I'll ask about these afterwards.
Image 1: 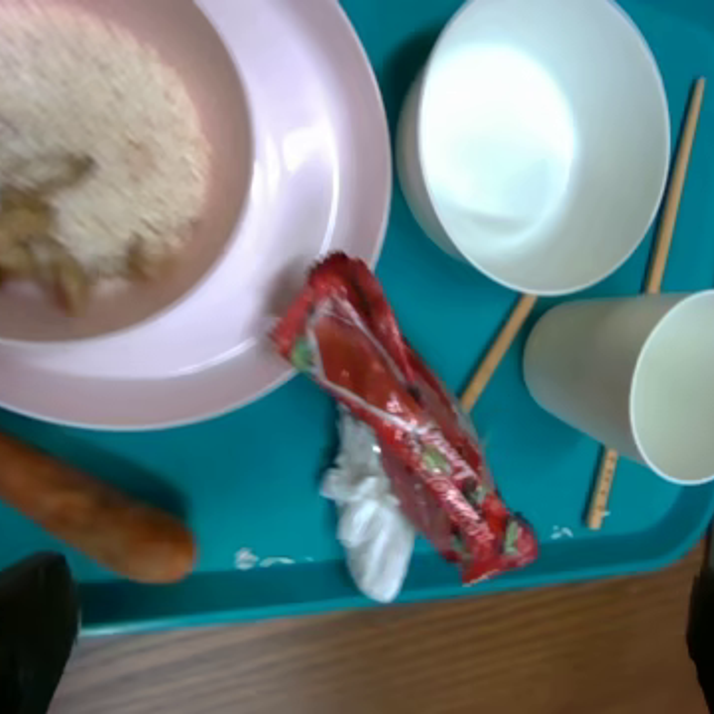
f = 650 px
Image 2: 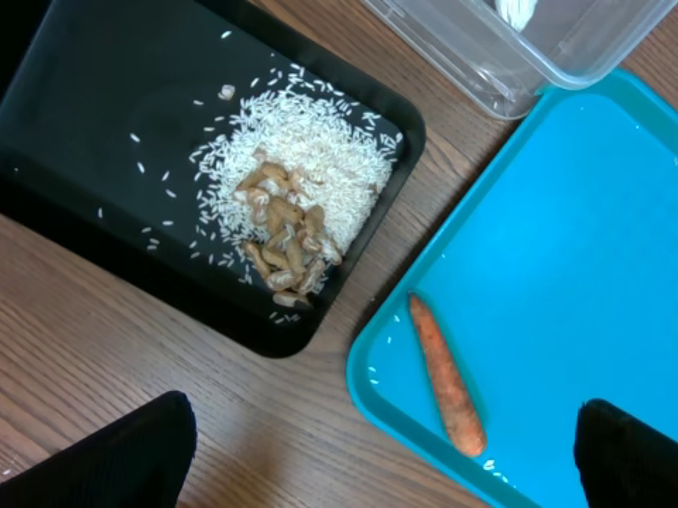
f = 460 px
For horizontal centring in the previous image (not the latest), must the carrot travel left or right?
right

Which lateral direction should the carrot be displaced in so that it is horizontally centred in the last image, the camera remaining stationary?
left

